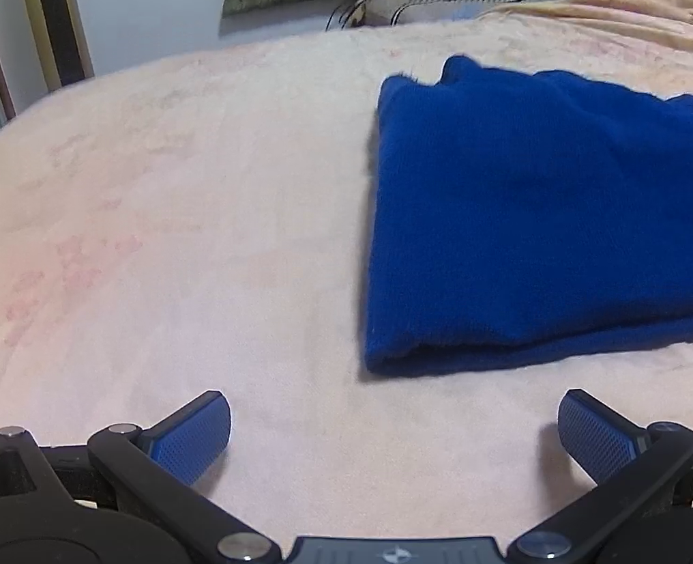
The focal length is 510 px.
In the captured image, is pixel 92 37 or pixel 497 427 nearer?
pixel 497 427

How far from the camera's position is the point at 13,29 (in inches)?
46.90

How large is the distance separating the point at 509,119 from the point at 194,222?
18.2cm

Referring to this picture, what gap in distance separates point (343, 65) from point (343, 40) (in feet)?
0.478

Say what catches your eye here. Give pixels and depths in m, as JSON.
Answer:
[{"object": "pink bed sheet", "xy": [129, 229], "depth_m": 0.291}, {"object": "dark blue knitted garment", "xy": [572, 222], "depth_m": 0.197}]

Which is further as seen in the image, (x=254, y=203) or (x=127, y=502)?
(x=254, y=203)

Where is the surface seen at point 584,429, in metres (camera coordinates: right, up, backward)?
(0.058, -0.037, -0.113)

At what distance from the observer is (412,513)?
5.33 inches

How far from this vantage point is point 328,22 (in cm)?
139.3

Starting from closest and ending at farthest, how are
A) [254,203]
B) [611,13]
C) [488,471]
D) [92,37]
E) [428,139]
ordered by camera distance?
[488,471], [428,139], [254,203], [611,13], [92,37]

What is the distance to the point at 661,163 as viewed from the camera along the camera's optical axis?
212 millimetres

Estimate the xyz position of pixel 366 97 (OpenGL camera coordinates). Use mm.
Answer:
(15, 157, -421)

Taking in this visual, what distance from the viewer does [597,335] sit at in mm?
169

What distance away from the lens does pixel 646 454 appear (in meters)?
0.078

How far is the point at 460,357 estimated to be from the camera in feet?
0.586

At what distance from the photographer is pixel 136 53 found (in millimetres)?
1343

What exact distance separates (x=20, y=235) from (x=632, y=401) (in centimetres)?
37.4

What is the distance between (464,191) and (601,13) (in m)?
0.580
